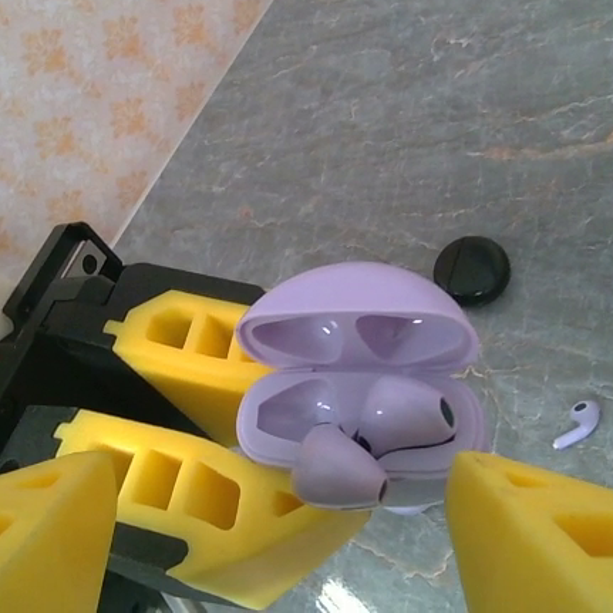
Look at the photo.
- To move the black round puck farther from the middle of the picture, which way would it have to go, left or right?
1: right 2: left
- 1
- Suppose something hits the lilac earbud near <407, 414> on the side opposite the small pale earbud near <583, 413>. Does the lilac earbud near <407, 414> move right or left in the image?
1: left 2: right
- 2
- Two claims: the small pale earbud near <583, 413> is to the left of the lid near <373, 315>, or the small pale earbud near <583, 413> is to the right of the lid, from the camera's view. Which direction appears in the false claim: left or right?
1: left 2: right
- 1
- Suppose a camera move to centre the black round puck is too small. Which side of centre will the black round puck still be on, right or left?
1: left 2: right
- 2
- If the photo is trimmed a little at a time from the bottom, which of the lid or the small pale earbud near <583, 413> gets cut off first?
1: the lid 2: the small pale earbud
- 2
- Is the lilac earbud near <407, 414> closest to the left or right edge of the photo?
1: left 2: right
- 2
